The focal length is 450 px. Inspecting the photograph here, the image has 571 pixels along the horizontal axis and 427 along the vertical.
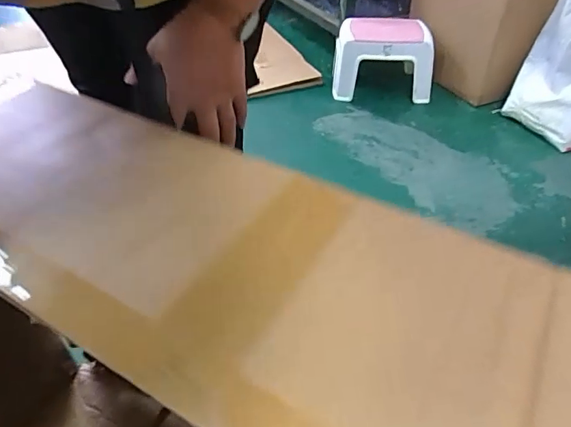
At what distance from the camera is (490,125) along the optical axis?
4.676ft

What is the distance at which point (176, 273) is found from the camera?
0.270m

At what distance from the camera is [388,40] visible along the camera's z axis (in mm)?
1424

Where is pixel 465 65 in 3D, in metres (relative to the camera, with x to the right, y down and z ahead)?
(0.584, -0.483, 1.418)

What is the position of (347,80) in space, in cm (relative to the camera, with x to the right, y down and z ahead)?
(20.7, -44.5, 147.6)

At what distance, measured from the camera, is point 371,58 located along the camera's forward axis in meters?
1.446

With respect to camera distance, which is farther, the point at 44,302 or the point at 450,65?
the point at 450,65

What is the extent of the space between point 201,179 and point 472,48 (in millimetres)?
1343

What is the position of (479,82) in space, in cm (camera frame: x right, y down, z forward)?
(62.3, -42.1, 140.5)

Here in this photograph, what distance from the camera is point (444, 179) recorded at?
3.914 ft

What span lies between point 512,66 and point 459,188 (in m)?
0.527

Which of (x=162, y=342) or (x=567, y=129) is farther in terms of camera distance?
(x=567, y=129)

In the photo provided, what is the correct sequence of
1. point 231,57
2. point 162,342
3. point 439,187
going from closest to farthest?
point 162,342 → point 231,57 → point 439,187

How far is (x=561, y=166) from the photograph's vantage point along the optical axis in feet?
4.192

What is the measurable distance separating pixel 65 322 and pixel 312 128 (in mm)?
1213

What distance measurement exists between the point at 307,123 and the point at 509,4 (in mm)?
685

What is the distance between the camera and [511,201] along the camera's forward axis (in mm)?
1131

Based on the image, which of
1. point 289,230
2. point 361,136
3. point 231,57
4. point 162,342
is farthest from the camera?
point 361,136

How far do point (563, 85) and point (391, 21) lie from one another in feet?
1.834

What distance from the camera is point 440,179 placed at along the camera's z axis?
119.2 cm

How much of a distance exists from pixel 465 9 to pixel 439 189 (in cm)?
63.9

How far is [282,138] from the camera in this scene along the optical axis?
1433mm
